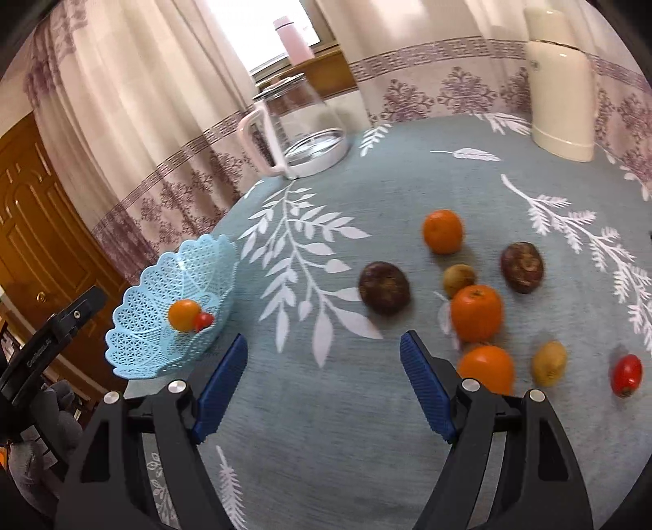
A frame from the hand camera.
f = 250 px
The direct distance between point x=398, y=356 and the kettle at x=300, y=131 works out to forty-three centimetres.
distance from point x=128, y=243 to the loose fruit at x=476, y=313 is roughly one hundred fifty-nine centimetres
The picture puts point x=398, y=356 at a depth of seventeen centimetres.
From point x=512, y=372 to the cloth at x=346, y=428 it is eleven centimetres.
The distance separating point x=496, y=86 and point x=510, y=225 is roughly forty-three centimetres.
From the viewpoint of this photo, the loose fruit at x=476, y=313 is thirteen centimetres away.
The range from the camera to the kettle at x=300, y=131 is forty-two centimetres.
